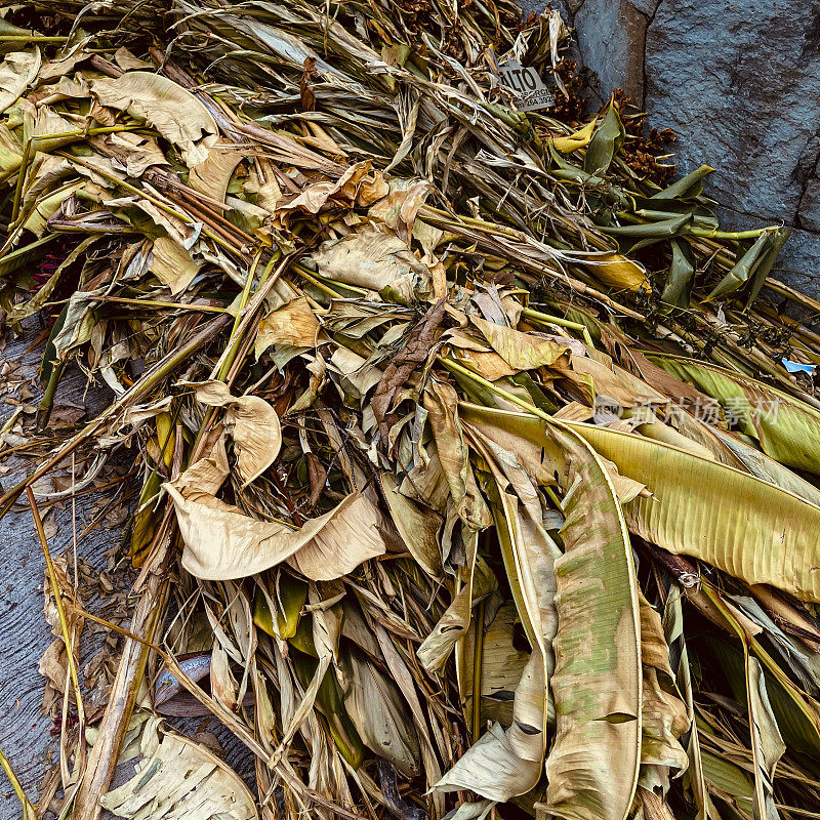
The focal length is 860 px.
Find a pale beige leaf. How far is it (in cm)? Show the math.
Position in the image: (272, 539)
Opposite edges: (181, 535), (382, 541)
Span in the image = sqrt((382 - 181)^2 + (541 - 535)^2) = 201 px
True span: about 28.8 cm
Distance from the camera = focal length * true span / span in the image = 860 * 28.8 / 201 = 123.2 cm
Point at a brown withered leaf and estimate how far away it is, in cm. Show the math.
Position in the image: (406, 365)
Opposite edges: (378, 427), (442, 299)
Span in the image = sqrt((442 - 378)^2 + (427 - 299)^2) = 143 px
True span: about 20.9 cm
Distance from the camera = focal length * true span / span in the image = 860 * 20.9 / 143 = 125.7 cm
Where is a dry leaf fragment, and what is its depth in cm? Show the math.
Position in the image: (161, 110)
Opposite edges: (100, 78), (206, 136)
Span in the image = sqrt((206 - 100)^2 + (136 - 78)^2) = 121 px
True span: about 21.3 cm
Distance from the camera = focal length * true span / span in the image = 860 * 21.3 / 121 = 151.4 cm
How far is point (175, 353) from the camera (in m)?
1.415
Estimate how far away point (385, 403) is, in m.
1.244
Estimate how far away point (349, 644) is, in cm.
133.5
